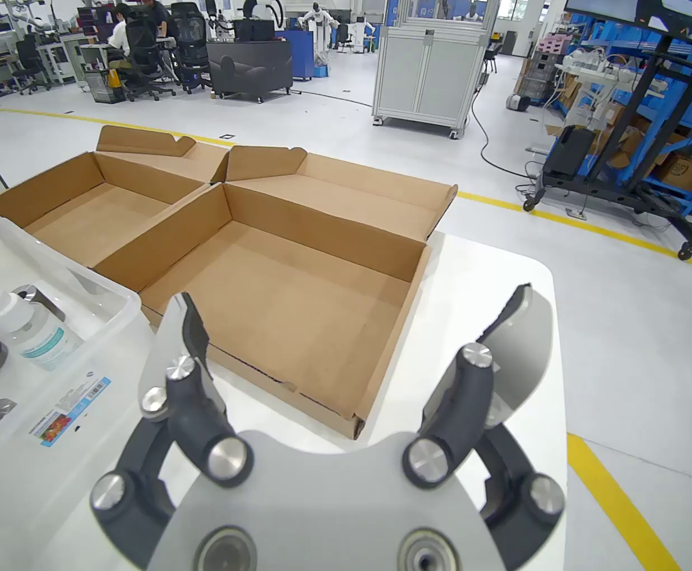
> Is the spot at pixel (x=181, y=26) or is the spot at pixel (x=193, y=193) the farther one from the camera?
the spot at pixel (x=181, y=26)
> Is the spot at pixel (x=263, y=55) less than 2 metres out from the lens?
no
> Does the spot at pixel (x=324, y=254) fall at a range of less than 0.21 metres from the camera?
no
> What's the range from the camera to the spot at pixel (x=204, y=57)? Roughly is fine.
approx. 3.59 metres
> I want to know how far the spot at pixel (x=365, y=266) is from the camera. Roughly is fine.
approx. 0.39 metres
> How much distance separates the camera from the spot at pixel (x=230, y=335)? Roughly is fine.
approx. 0.31 metres
